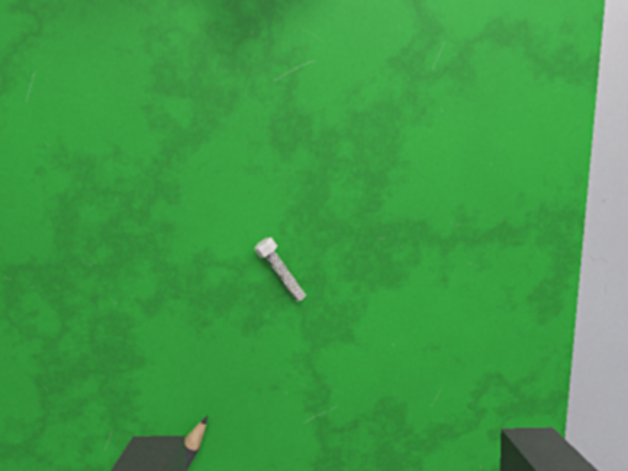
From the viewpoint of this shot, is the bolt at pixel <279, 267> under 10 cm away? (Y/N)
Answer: N.
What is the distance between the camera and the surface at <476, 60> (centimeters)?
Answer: About 22.9 cm.
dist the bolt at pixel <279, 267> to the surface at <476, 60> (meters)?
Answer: About 0.123 m.
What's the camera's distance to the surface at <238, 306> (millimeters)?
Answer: About 244 mm.
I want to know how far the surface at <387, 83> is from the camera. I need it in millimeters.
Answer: About 227 mm.
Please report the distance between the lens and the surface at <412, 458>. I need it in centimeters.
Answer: About 28.1 cm.
